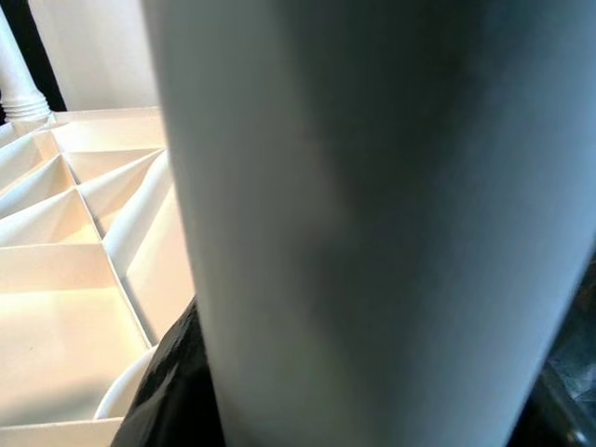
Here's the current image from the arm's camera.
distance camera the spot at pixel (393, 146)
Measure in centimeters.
Depth: 4.4 cm.

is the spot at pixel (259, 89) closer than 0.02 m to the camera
No

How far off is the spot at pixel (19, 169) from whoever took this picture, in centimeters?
Roughly 37.8 cm.

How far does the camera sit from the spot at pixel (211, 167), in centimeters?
It's 5.3 cm away.

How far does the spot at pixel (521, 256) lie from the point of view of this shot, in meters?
Looks like 0.051 m.

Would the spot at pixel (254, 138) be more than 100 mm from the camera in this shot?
No

